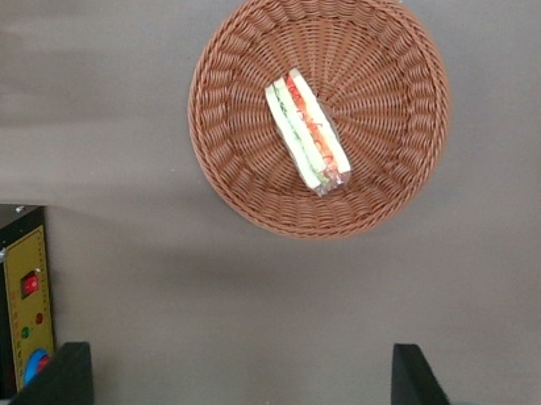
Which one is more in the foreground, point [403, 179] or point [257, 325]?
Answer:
point [403, 179]
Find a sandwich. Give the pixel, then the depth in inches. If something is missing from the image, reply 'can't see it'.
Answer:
[307, 133], 21 inches
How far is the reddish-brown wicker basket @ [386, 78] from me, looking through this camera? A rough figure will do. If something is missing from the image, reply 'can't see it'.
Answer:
approx. 24 inches
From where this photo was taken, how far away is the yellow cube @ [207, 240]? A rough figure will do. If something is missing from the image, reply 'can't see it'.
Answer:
can't see it
